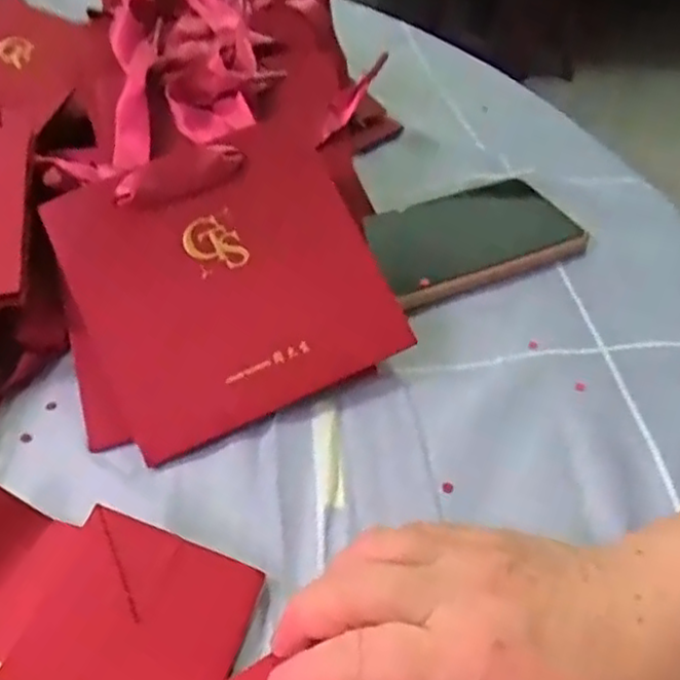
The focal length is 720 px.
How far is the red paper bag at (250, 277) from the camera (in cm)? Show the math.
Opposite edges: (85, 421), (387, 284)
True size ~ 16.2 cm
Size in pixels = sqrt((387 - 85)**2 + (421 - 284)**2) = 332 px
Distance = focal length * true size / size in pixels = 720 * 16.2 / 332 = 35.1 cm
